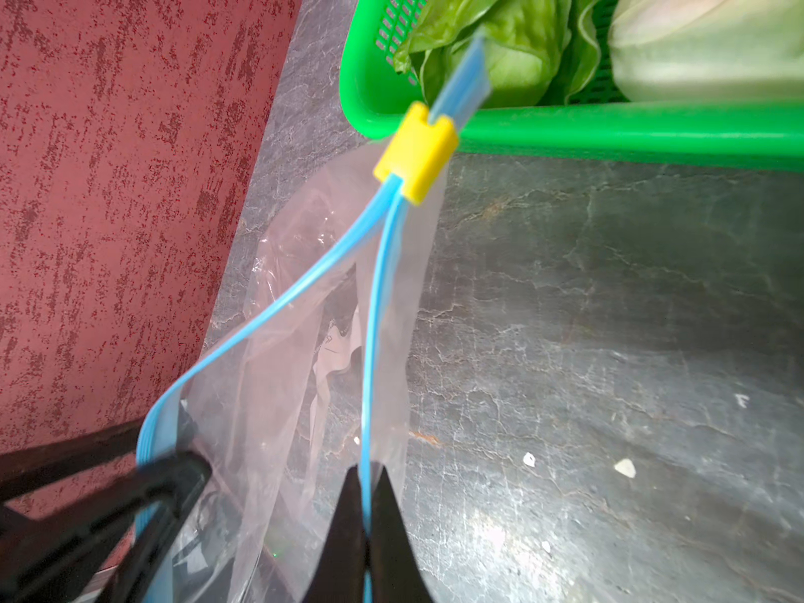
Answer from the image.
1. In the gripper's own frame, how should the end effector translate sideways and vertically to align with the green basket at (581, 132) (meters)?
right 0.087 meters, up 0.082 meters
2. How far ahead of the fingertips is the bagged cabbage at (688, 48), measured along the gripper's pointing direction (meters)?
0.109 meters
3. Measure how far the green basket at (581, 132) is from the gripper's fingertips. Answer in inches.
5.8 inches
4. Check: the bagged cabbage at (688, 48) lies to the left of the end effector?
no
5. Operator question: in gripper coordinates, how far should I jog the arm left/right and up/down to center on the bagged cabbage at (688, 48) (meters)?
right 0.137 meters, up 0.111 meters
